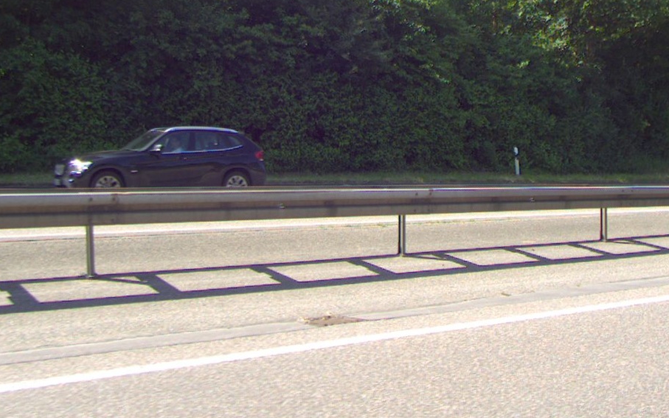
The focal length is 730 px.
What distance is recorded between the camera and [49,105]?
70.6 ft

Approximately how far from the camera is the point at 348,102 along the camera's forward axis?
26.9 meters

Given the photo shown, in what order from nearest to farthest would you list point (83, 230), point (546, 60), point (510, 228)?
point (83, 230) → point (510, 228) → point (546, 60)

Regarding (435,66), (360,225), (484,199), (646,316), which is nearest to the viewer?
(646,316)

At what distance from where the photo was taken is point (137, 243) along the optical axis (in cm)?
866

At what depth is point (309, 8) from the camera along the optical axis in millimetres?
25484

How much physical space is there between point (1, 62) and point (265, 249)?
1537 centimetres

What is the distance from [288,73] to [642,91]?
2219cm

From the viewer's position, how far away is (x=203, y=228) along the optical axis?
967 centimetres

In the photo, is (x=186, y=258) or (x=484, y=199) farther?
(x=484, y=199)

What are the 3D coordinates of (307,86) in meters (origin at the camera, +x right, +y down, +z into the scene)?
(-1.00, -4.26, 25.98)

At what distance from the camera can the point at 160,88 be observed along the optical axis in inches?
924

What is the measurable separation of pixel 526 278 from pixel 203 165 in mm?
8320

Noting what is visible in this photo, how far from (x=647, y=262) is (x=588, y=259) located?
91cm

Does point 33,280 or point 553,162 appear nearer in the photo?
point 33,280

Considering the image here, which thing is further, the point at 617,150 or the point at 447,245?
the point at 617,150

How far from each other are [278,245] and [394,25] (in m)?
22.2

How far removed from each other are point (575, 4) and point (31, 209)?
38.3 meters

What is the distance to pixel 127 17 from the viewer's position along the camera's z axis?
22544mm

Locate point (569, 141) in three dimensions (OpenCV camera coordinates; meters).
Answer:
(10.87, -3.06, 34.16)

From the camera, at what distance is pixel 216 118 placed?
80.4ft

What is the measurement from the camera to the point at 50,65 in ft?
71.1

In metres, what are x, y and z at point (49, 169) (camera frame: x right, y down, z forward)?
(-8.09, -1.08, 20.25)
